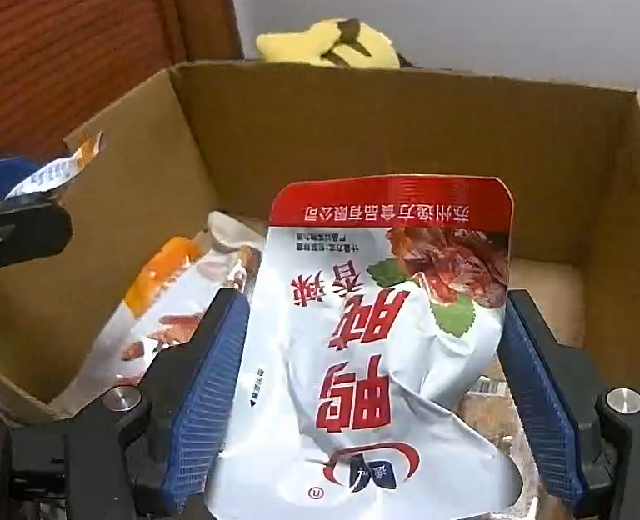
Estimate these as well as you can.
From where the picture was taken, the red pouch at (x=385, y=349) is about 114 mm away.
As for the spot at (x=455, y=221) and the spot at (x=63, y=230), the farther away is the spot at (x=63, y=230).
The distance between the lens and the spot at (x=413, y=252) is 124 mm.
